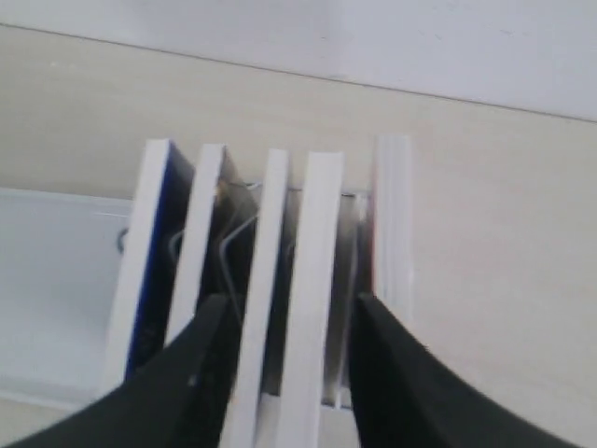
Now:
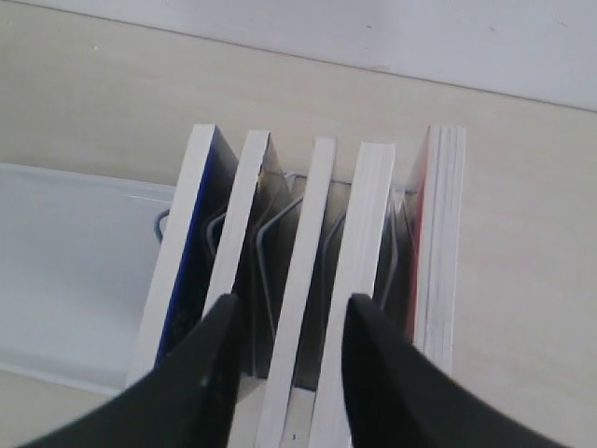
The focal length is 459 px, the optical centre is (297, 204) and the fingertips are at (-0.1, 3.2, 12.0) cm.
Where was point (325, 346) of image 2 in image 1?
[286, 353]
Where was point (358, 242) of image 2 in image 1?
[312, 250]
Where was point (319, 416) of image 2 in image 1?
[285, 422]
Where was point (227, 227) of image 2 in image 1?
[187, 239]
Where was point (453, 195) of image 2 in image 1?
[403, 202]
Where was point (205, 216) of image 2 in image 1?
[167, 229]
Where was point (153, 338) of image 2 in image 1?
[120, 351]
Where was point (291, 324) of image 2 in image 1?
[255, 332]
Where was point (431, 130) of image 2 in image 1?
[378, 139]
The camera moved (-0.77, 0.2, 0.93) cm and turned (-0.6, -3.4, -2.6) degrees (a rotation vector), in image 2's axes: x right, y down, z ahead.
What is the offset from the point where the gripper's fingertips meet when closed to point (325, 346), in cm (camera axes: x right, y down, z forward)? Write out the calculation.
Match in image 1: (286, 353)
Lens distortion: small
With the camera's turn undone = (286, 353) rotated by (0.6, 3.4, 2.6) degrees = (307, 348)
Shift in x = 307 - 325 = -18 px
Pixels from centre = 307 - 297 = 10 px
Depth = (focal length · move right - pixels from centre · move ahead) / shift = (459 · (-0.77) - 10 · 0.93) / (-18) = (-353.43 - 9.3) / (-18) = -362.73 / (-18) = 20.2 cm
Right of the camera = (x - centre x) · depth / focal length = (325 - 297) · 20.2 / 459 = 1.2 cm
Down from the camera = (y - centre y) · depth / focal length = (346 - 204) · 20.2 / 459 = 6.2 cm
Offset = (right, down, depth) - fingertips = (1.2, 6.2, 20.2) - (-0.1, 3.2, 12.0) = (1.3, 3.0, 8.2) cm
Between the fingers? no
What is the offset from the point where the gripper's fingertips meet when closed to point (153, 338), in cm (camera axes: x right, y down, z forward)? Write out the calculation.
Match in image 1: (120, 351)
Lens distortion: small
With the camera's turn undone = (120, 351) rotated by (0.6, 3.4, 2.6) degrees = (145, 335)
Shift in x = 145 - 153 = -8 px, too small to triangulate
Depth ≈ 20.7 cm
Right of the camera = (x - centre x) · depth / focal length = (153 - 297) · 20.7 / 459 = -6.5 cm
Down from the camera = (y - centre y) · depth / focal length = (338 - 204) · 20.7 / 459 = 6.0 cm
Offset = (right, down, depth) - fingertips = (-6.5, 6.0, 20.7) - (-0.1, 3.2, 12.0) = (-6.4, 2.8, 8.7) cm
Between the fingers? no
